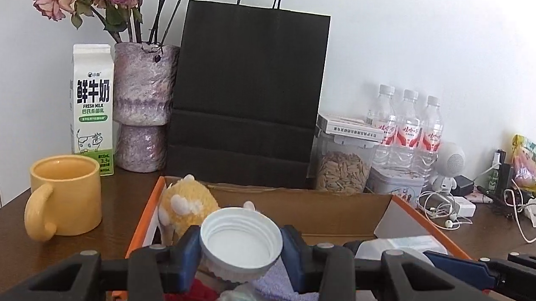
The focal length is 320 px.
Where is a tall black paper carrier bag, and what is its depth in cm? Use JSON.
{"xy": [249, 66], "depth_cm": 53.1}
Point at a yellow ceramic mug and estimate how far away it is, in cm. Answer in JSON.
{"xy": [63, 205], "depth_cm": 32.8}
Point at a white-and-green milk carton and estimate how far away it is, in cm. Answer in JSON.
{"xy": [94, 66], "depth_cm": 47.8}
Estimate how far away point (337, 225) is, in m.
0.43
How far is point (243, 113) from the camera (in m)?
0.55
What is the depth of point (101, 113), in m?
0.51
